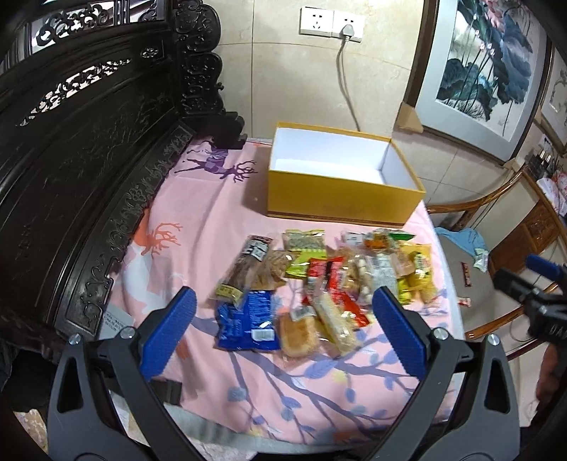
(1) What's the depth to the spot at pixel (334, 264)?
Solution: About 346 mm.
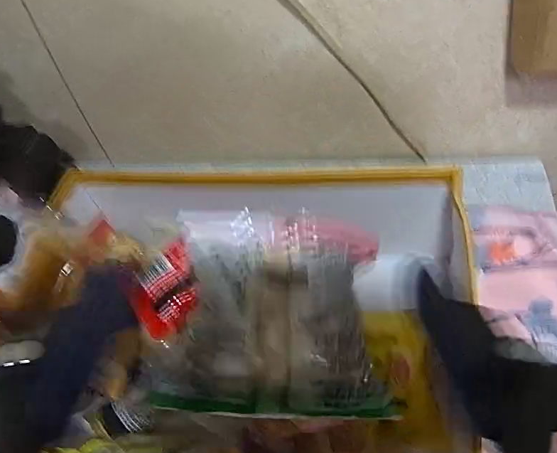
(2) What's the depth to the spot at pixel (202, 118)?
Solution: About 461 mm.
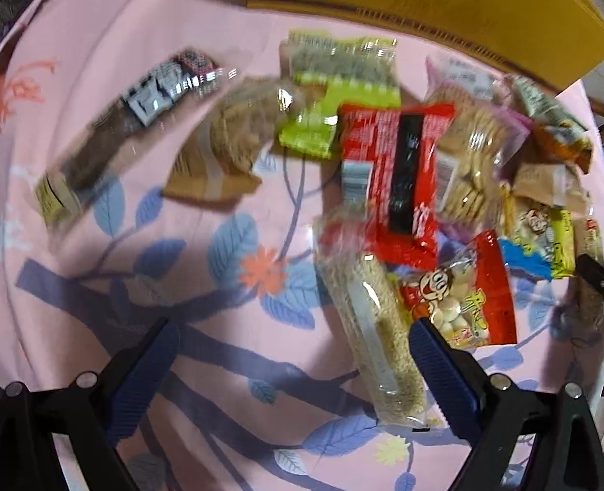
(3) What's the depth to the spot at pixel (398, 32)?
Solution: About 191 mm.
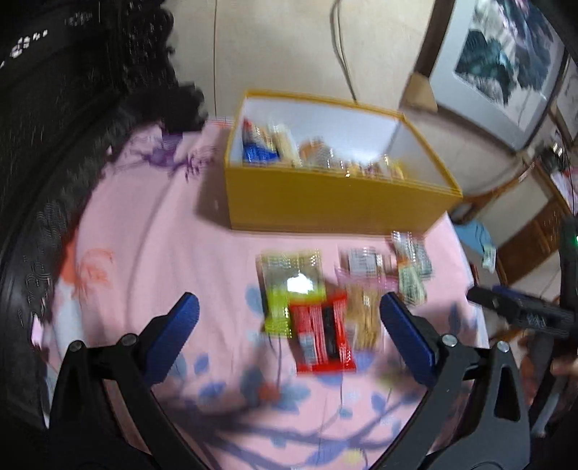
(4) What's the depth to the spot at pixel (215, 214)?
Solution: About 319 mm.
